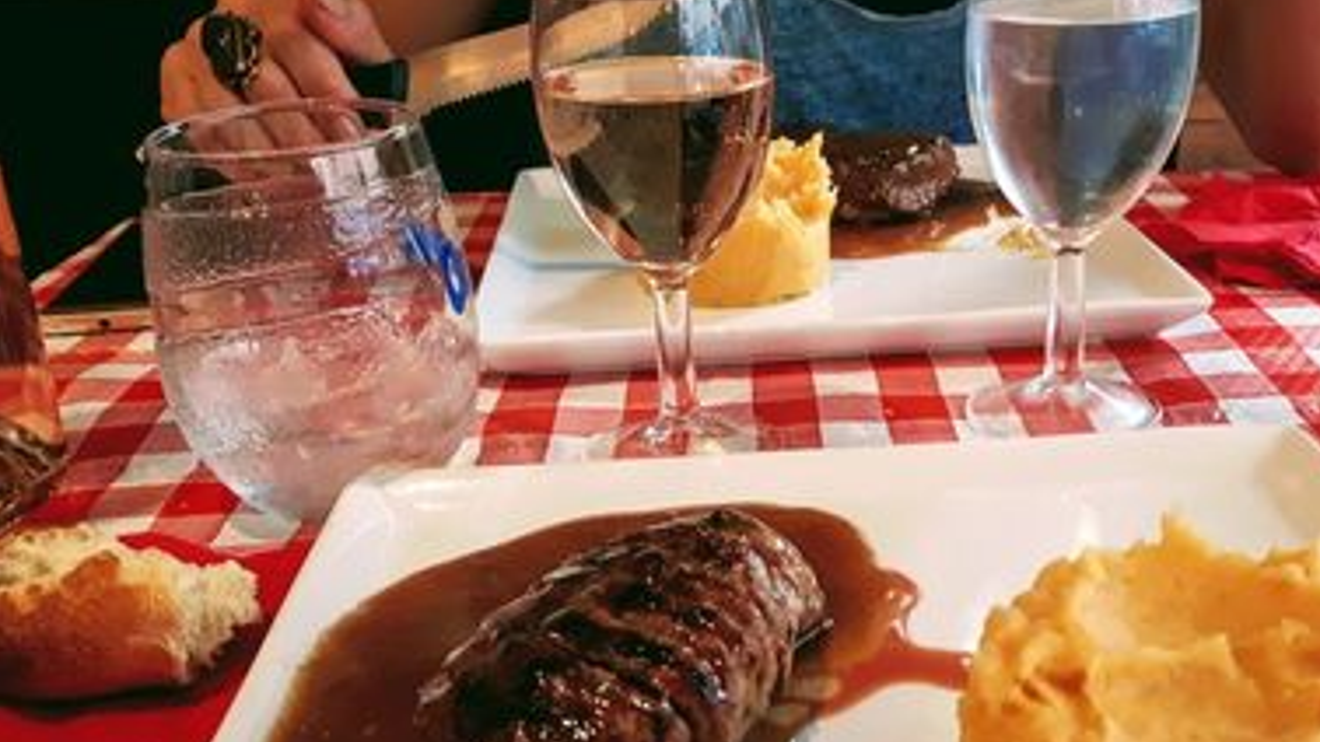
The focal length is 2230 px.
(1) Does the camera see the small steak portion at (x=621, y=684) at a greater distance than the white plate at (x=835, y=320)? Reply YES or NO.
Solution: NO
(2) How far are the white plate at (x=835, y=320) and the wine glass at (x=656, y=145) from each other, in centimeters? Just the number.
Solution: 11.1
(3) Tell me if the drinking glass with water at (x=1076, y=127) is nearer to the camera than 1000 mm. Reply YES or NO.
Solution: YES
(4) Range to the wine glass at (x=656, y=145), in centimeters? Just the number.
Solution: 65.1
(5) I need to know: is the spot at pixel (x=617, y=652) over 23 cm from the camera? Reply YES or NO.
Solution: YES
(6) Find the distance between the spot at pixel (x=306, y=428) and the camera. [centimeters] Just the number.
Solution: 63.8
